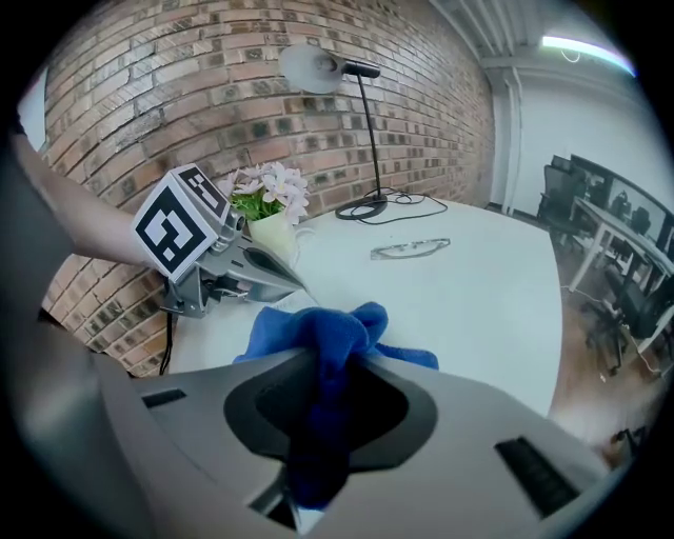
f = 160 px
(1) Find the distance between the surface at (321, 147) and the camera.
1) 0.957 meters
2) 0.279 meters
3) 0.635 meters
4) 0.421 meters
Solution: 4
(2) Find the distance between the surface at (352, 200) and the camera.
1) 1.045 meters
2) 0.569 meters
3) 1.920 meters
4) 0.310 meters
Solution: 2
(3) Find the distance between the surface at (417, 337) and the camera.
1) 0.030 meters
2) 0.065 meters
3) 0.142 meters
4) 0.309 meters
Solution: 3
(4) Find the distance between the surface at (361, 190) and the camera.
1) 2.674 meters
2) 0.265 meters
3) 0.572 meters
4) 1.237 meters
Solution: 3
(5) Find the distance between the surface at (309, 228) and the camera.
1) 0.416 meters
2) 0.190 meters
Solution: 1
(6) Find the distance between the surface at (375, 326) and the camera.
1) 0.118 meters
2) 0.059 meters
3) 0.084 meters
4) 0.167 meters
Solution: 1
